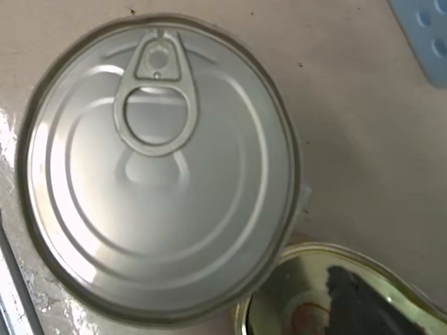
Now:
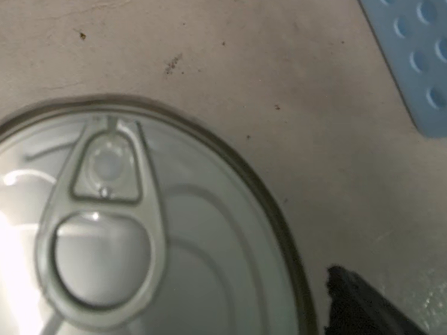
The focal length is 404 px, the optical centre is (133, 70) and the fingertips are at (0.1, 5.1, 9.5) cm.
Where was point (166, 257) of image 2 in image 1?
[198, 112]
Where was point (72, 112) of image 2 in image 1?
[133, 28]
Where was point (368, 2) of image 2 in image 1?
out of view
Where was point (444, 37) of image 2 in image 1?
out of view
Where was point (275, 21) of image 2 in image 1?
out of view
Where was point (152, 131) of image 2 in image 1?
[188, 38]
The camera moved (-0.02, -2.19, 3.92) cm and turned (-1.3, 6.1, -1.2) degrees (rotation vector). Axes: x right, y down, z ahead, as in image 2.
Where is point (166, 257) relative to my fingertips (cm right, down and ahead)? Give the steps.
Same point in image 1: (198, 112)
Lens distortion: small
Without the rotation = (198, 112) rotated by (1.3, -6.1, 1.2) degrees = (154, 103)
Disparity in y = 103 - 257 = -154 px
Pixels from centre = 103 - 70 = 33 px
Depth = (focal length × move down - pixels from centre × move ahead) / disparity = (404 × (-2.19) - 33 × 3.92) / (-154) = (-884.76 - 129.36) / (-154) = -1014.12 / (-154) = 6.6 cm
Right of the camera ≈ 0.5 cm
Down from the camera ≈ 2.8 cm
From the fingertips = (right, down, depth) - fingertips = (0.5, 2.8, 6.6) - (0.1, 5.1, 9.5) = (0.4, -2.3, -2.9) cm
Is that point where the fingertips would close? no
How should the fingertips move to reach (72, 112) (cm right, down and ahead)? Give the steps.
Same point in image 1: (133, 28)
Lens distortion: small
Without the rotation = (133, 28) rotated by (1.3, -6.1, 1.2) degrees = (91, 18)
Disparity in y = 18 - 112 = -94 px
Pixels from centre = 18 - 70 = -52 px
Depth = (focal length × move down - pixels from centre × move ahead) / disparity = (404 × (-2.19) - (-52) × 3.92) / (-94) = (-884.76 - (-203.84)) / (-94) = -680.92 / (-94) = 7.2 cm
Right of the camera = (x - centre x) × depth / focal length = (72 - 133) × 7.2 / 404 = -1.1 cm
Down from the camera = (y - centre y) × depth / focal length = (112 - 70) × 7.2 / 404 = 0.7 cm
From the fingertips = (right, down, depth) - fingertips = (-1.1, 0.7, 7.2) - (0.1, 5.1, 9.5) = (-1.2, -4.4, -2.3) cm
Is that point where the fingertips would close? no
